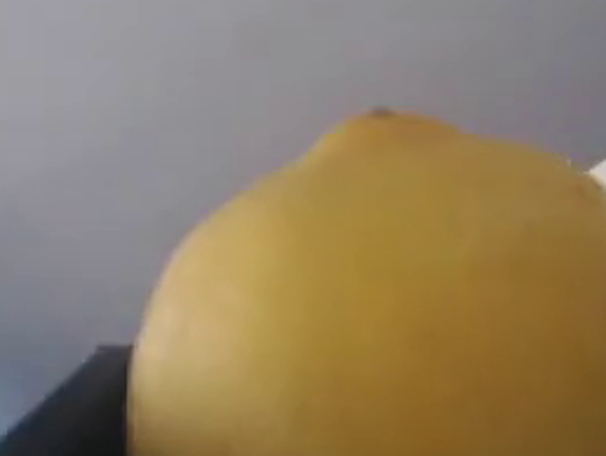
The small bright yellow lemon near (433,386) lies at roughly 3.5 in from the camera.
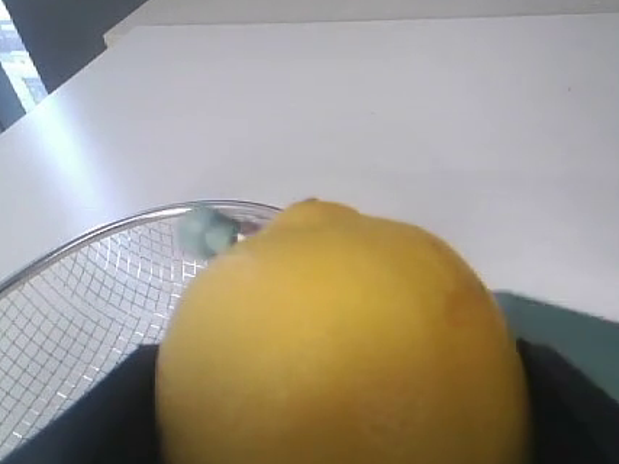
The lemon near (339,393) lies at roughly 3.3 in from the camera.
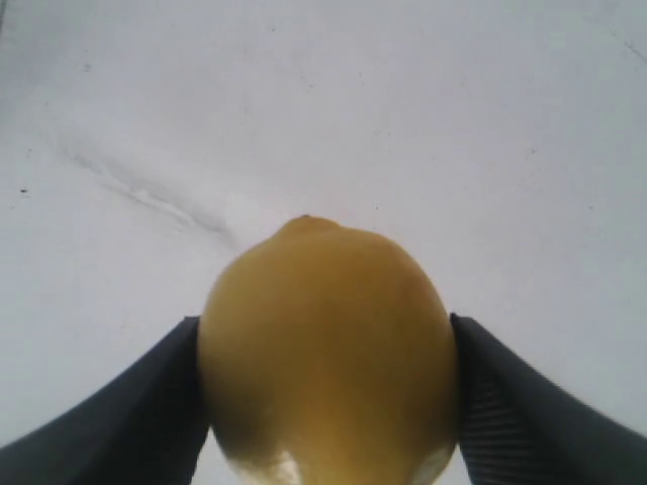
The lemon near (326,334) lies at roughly 3.5 in from the camera.
